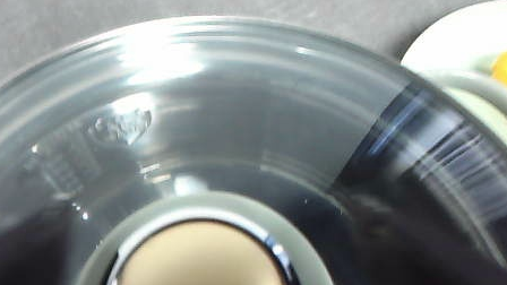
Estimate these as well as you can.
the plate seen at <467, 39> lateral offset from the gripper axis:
7in to the right
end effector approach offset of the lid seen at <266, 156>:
3in
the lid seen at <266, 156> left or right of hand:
right
